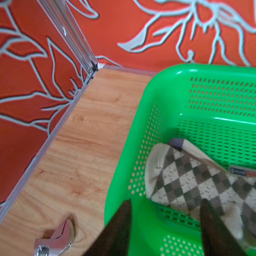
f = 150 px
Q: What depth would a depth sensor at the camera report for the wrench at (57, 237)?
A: about 258mm
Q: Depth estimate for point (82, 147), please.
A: about 335mm
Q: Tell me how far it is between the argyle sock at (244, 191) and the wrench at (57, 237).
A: about 286mm
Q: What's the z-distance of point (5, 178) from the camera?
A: about 364mm
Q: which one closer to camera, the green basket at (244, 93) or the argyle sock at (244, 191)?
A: the argyle sock
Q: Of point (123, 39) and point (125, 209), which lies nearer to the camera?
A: point (125, 209)
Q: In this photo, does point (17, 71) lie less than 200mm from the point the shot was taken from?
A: no
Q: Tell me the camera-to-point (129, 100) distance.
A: about 354mm
